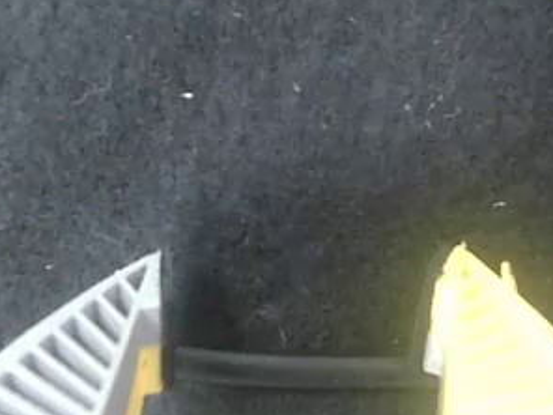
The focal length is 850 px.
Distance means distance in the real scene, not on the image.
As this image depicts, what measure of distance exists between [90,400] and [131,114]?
0.046 metres

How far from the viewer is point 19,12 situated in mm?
125

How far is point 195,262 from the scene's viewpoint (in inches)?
5.01

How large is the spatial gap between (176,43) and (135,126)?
0.045 ft

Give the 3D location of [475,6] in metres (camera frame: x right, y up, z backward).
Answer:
(0.028, 0.028, -0.120)

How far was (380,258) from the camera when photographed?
12.5 cm

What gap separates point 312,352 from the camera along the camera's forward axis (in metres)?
0.127

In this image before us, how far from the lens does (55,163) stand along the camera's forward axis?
5.01 inches

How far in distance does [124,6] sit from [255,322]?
0.051 meters

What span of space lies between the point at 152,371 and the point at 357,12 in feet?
0.189

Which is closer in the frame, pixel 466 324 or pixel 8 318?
pixel 466 324

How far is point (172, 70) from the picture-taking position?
0.408ft

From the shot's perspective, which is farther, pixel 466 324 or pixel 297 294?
pixel 297 294

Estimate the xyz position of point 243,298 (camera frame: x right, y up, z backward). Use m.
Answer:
(-0.005, -0.013, -0.127)

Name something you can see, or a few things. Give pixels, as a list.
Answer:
- black cable (297, 367)

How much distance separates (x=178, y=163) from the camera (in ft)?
0.413

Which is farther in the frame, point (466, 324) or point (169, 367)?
point (169, 367)

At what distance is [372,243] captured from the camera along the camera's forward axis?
0.125 meters
